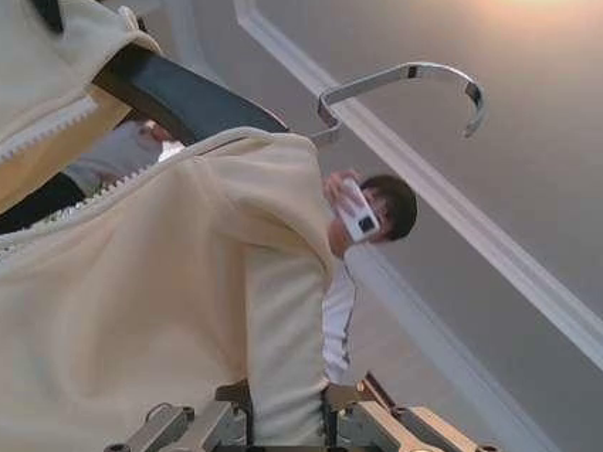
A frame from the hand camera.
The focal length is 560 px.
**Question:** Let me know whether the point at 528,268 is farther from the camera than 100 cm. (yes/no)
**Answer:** Yes.

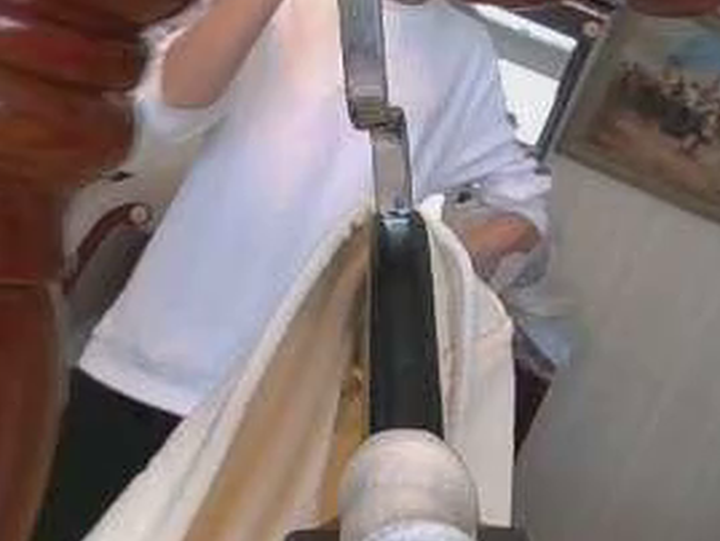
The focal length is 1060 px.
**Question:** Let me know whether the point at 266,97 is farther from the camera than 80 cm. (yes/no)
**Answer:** Yes.

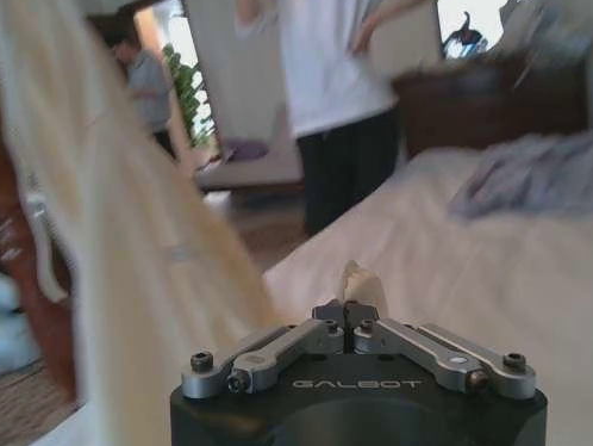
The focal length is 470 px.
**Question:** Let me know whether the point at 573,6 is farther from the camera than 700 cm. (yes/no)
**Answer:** No.

